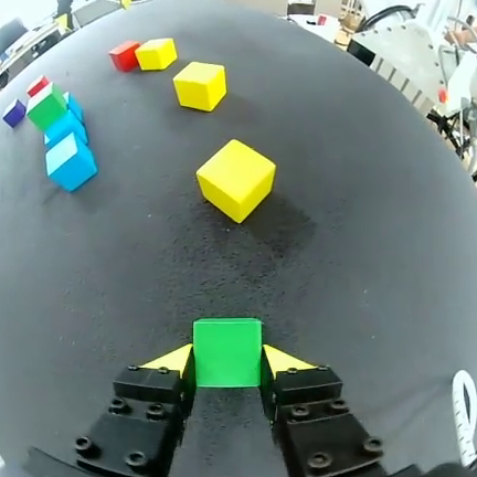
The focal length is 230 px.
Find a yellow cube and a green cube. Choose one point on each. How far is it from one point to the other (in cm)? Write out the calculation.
Yellow cube: at (236, 180), depth ≈ 11.3 cm
Green cube: at (228, 352), depth ≈ 9.3 cm
Gap in the image plane ≈ 8.0 cm
Depth gap = 11.3 - 9.3 = 2.0 cm
Distance = √(gap in the image plane² + depth gap²) = √(8.0² + 2.0²) = 8.2 cm
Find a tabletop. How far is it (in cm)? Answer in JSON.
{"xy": [393, 266], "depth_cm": 12.5}
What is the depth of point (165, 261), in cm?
13.7
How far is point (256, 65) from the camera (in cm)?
17.3
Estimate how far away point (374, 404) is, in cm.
10.6
